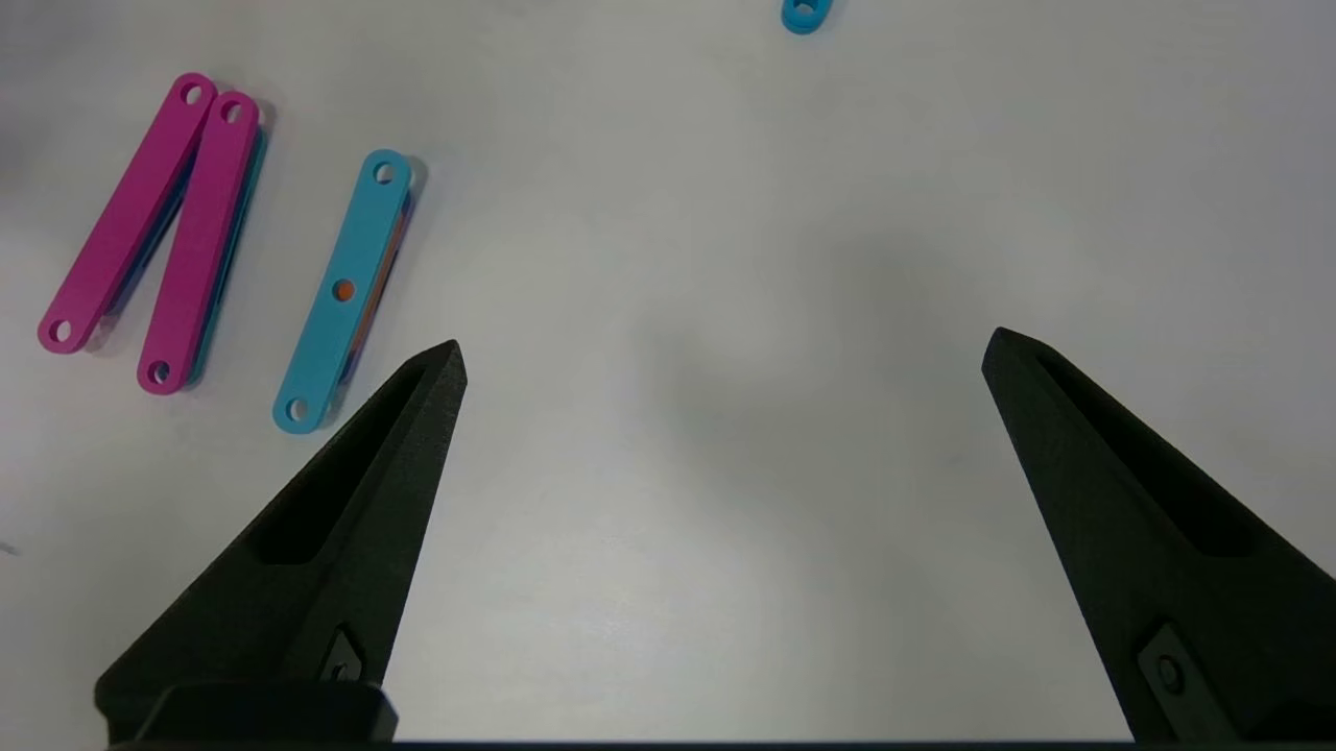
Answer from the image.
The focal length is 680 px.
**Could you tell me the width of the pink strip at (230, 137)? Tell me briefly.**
The span of the pink strip at (230, 137) from edge to edge is 2.2 centimetres.

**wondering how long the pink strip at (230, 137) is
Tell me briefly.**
The overall length of the pink strip at (230, 137) works out to 12.8 centimetres.

